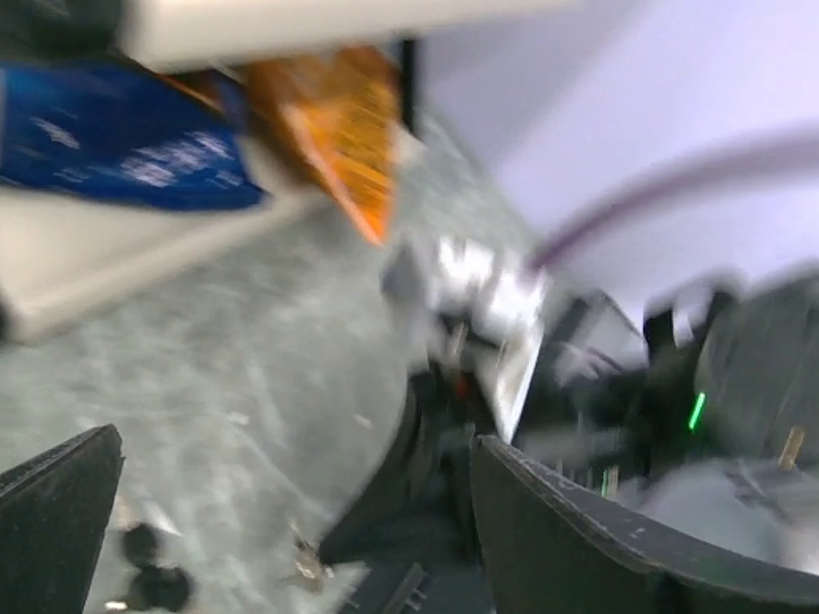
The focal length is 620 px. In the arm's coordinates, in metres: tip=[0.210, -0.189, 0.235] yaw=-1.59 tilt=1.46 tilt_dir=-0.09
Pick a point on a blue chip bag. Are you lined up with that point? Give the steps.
Blue chip bag: at (100, 130)
Where the gripper would land if lowered straight down: (66, 603)
Error right in the picture ≈ -0.053 m, after correcting for the viewing angle (in raw pixels, the point is right of the landing spot)
Error up in the picture ≈ 0.255 m
Picture right, in the arm's axes = (cos(yaw), sin(yaw)) = (cos(-1.59), sin(-1.59)) = (-0.019, -1.000)
Picture up, in the arm's axes = (-sin(yaw), cos(yaw)) = (1.000, -0.019)
Move = error right × picture right + error up × picture up = -0.053 × (-0.019, -1.000) + 0.255 × (1.000, -0.019) = (0.256, 0.048) m
New position = tip + move = (0.210, -0.189) + (0.256, 0.048) = (0.466, -0.141) m
Distance to move = √(0.256² + 0.048²) = 0.260 m
Lined up (within 0.02 m)? 0.260 ≥ 0.02, so no
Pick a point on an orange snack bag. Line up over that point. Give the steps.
Orange snack bag: at (328, 108)
Where the gripper would land if lowered straight down: (66, 603)
Error right in the picture ≈ 0.102 m
Error up in the picture ≈ 0.378 m
Picture right, in the arm's axes = (cos(yaw), sin(yaw)) = (cos(-1.59), sin(-1.59)) = (-0.019, -1.000)
Picture up, in the arm's axes = (-sin(yaw), cos(yaw)) = (1.000, -0.019)
Move = error right × picture right + error up × picture up = 0.102 × (-0.019, -1.000) + 0.378 × (1.000, -0.019) = (0.376, -0.109) m
New position = tip + move = (0.210, -0.189) + (0.376, -0.109) = (0.586, -0.298) m
Distance to move = √(0.376² + (-0.109)²) = 0.391 m
Lined up before the move (within 0.02 m)? 0.391 ≥ 0.02, so no
